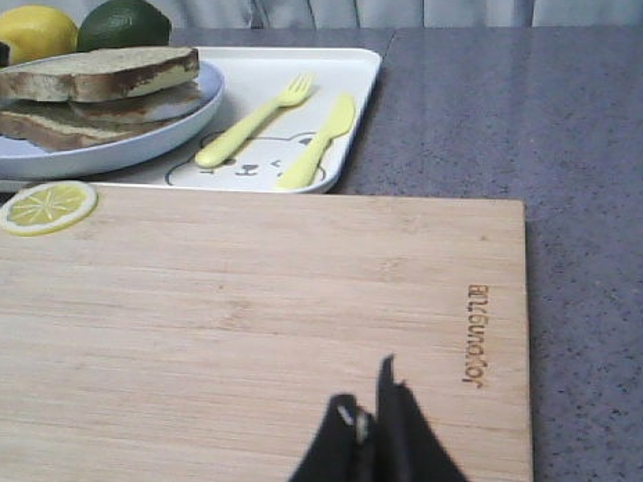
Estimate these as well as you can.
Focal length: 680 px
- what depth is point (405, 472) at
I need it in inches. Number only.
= 3.3
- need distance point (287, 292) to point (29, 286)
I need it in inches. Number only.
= 5.6
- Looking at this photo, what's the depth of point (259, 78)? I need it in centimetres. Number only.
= 63.5
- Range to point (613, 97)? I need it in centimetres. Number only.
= 54.6
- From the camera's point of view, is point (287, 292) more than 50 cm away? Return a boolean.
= false
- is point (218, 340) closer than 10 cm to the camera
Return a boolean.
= false
